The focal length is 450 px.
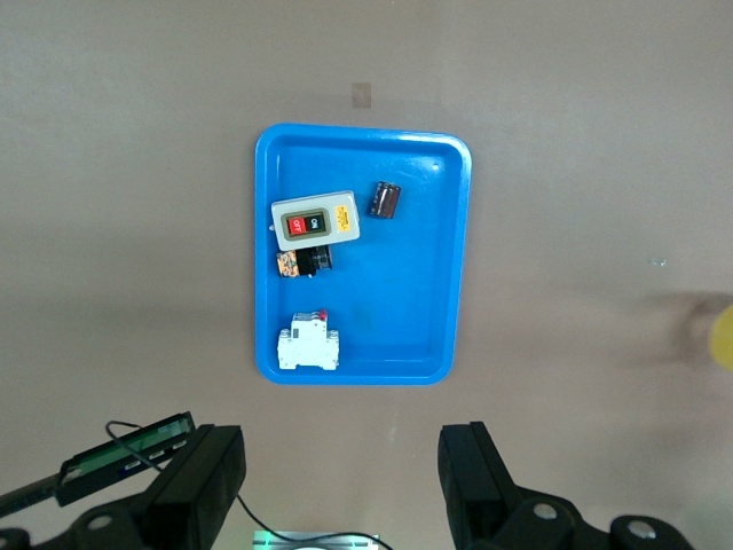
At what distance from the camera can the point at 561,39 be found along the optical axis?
21.66 inches

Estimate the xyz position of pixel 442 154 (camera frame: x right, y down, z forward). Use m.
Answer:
(0.092, -0.160, 0.564)

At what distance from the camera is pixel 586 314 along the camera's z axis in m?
0.640

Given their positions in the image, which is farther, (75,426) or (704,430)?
(704,430)

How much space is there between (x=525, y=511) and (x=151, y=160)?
56.5 centimetres

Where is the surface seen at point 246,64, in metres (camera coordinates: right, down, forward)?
(-0.147, -0.257, 0.526)

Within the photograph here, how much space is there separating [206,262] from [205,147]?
0.476ft

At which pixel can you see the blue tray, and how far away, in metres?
(448, 246), 0.584 metres

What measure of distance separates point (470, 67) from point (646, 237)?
343 millimetres

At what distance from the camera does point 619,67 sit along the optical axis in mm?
564

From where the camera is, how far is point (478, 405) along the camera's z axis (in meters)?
0.659

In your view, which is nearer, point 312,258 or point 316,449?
point 312,258

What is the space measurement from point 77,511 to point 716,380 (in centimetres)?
98.3

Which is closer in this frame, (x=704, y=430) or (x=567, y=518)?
(x=567, y=518)

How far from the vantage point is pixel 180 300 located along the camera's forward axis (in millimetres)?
584

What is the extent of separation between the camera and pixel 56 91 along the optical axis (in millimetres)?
514

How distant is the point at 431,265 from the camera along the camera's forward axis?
60.3 centimetres

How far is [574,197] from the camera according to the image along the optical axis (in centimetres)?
59.9
